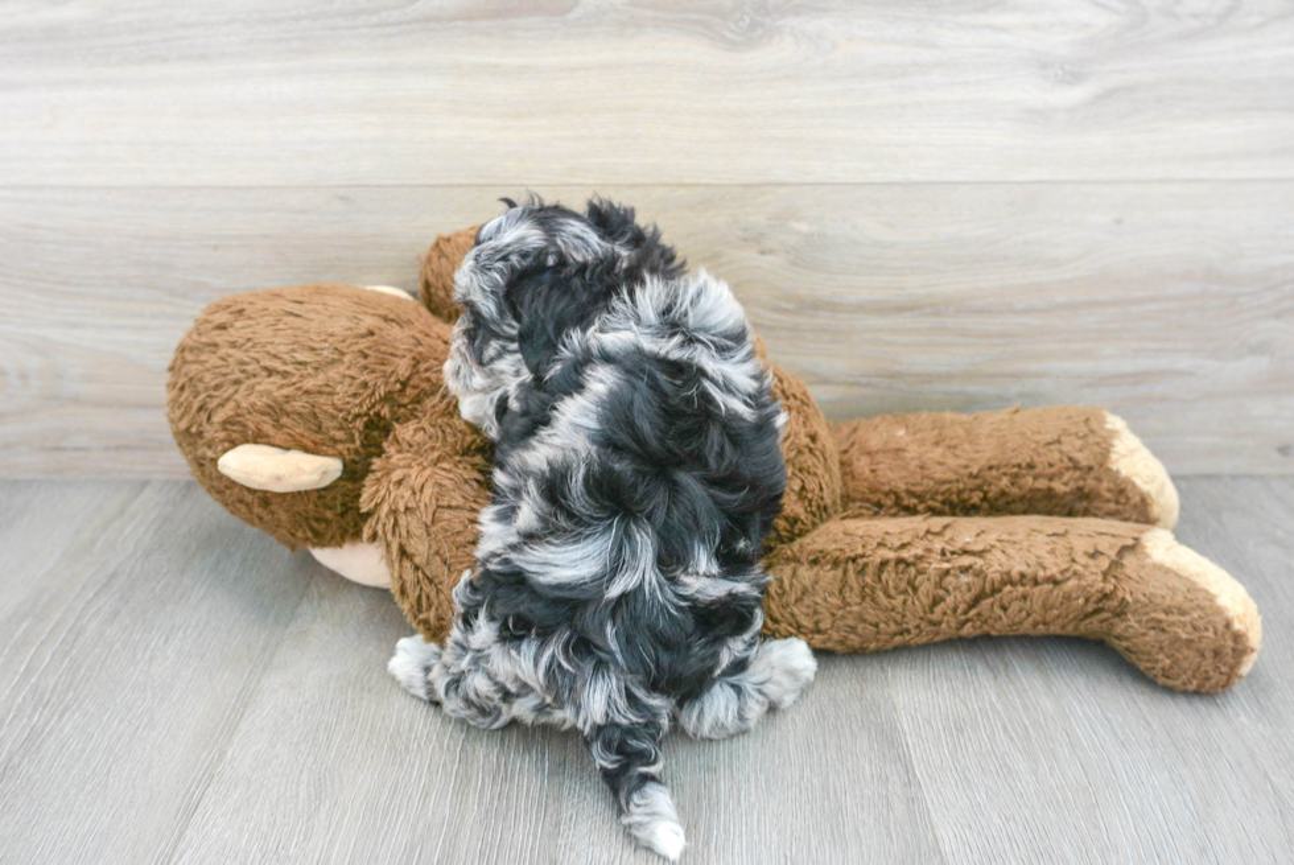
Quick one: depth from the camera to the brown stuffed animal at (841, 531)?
~522mm
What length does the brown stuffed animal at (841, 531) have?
~500mm
